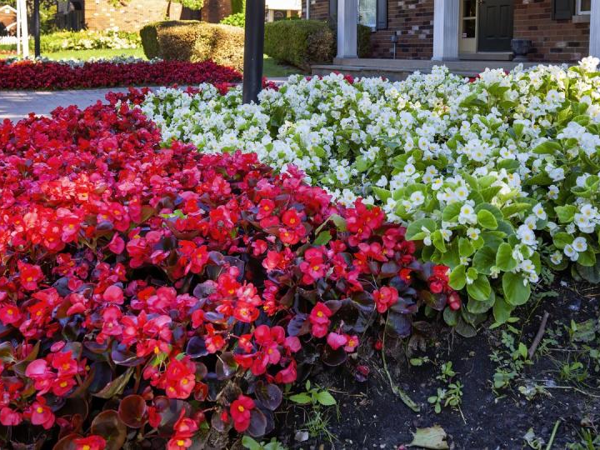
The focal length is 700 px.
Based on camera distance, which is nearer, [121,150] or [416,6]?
[121,150]

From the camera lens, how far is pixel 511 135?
3.50 metres

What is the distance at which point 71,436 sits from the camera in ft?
5.59

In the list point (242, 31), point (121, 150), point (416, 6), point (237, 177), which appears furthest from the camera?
point (242, 31)

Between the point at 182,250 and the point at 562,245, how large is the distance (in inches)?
53.5

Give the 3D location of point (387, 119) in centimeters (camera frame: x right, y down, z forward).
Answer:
(48, -57, 382)

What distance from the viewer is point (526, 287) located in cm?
234

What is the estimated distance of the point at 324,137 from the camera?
154 inches

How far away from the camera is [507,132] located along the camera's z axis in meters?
3.49

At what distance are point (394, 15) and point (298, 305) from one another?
14.7m

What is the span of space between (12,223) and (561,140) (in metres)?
2.39

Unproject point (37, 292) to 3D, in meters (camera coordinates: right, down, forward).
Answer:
(-0.76, 0.20, 2.02)

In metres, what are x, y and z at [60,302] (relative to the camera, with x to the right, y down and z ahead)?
(-0.69, 0.22, 2.00)

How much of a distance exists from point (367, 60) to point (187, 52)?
22.3ft

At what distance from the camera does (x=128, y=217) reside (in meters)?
2.41

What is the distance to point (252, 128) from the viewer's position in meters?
4.31

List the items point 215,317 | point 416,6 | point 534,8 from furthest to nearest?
point 416,6 → point 534,8 → point 215,317

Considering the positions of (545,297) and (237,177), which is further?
(237,177)

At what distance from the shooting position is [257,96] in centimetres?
574

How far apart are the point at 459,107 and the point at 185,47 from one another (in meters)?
15.7

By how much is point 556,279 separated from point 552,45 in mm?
10511

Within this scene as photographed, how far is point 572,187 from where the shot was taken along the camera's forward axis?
279 centimetres

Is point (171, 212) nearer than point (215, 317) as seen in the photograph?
No
